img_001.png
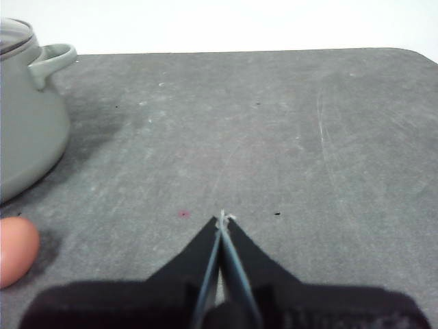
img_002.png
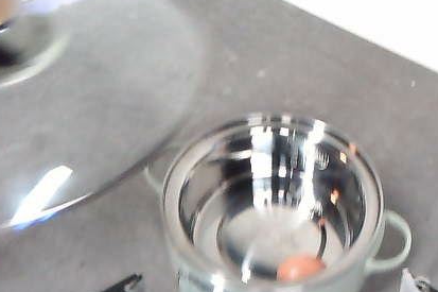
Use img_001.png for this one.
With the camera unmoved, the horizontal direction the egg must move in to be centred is right.
